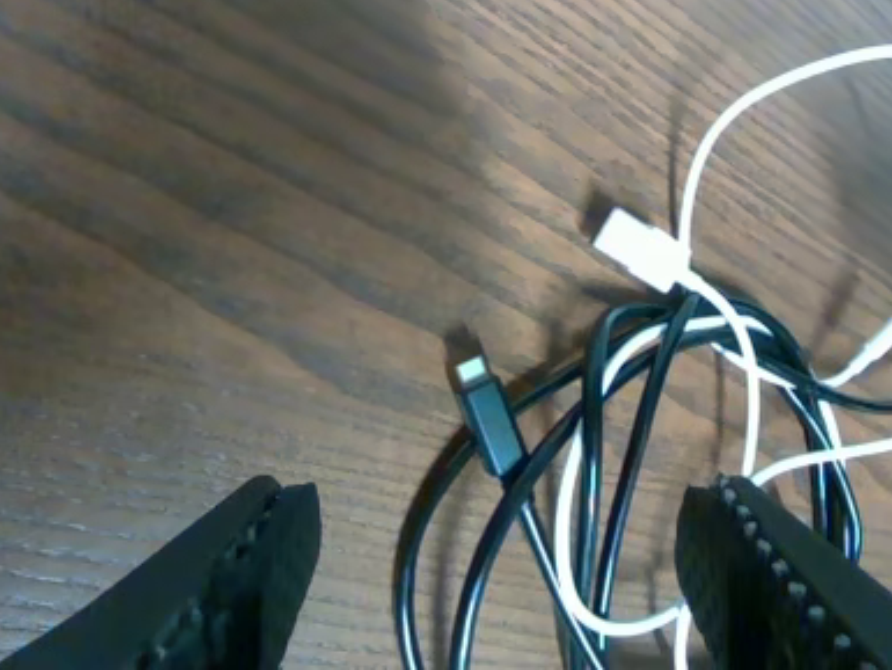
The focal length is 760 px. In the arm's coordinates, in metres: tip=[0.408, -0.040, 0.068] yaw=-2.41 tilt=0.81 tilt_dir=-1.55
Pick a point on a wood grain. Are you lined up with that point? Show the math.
Wood grain: at (211, 91)
Spot straight below the gripper: (289, 450)
Offset right in the picture ≈ -0.021 m
Offset up in the picture ≈ 0.074 m
Picture right, in the arm's axes = (cos(yaw), sin(yaw)) = (cos(-2.41), sin(-2.41)) = (-0.744, -0.668)
Picture up, in the arm's axes = (-sin(yaw), cos(yaw)) = (0.668, -0.744)
Move = offset right × picture right + offset up × picture up = -0.021 × (-0.744, -0.668) + 0.074 × (0.668, -0.744) = (0.065, -0.041) m
Target = tip + move = (0.408, -0.040) + (0.065, -0.041) = (0.473, -0.081) m
Distance to move = √(0.065² + (-0.041)²) = 0.077 m
Lined up (within 0.02 m)? 0.077 ≥ 0.02, so no
